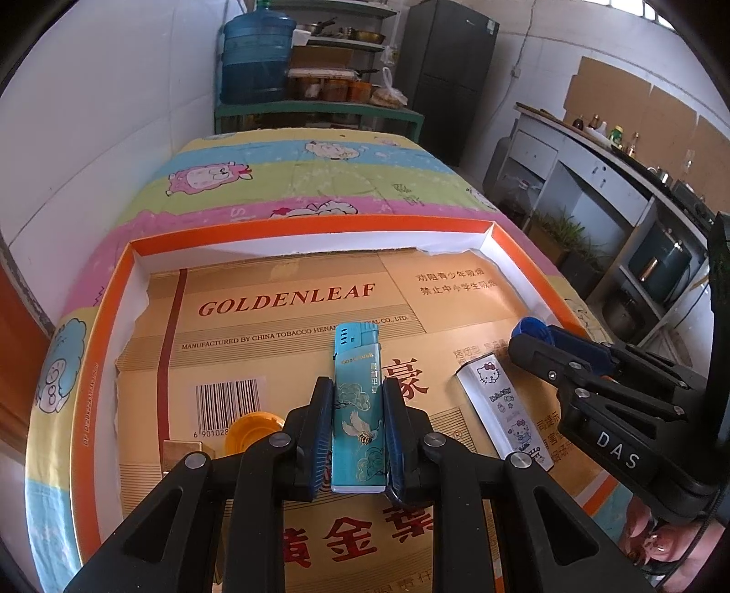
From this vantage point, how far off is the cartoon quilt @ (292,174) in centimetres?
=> around 31.3 cm
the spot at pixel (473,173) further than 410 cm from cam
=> no
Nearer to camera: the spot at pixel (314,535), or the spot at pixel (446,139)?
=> the spot at pixel (314,535)
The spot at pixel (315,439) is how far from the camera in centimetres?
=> around 8.3 cm
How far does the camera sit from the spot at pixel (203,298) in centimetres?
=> around 16.1 cm
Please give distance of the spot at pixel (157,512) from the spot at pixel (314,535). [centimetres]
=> around 7.0 cm
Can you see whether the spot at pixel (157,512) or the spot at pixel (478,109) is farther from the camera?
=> the spot at pixel (478,109)
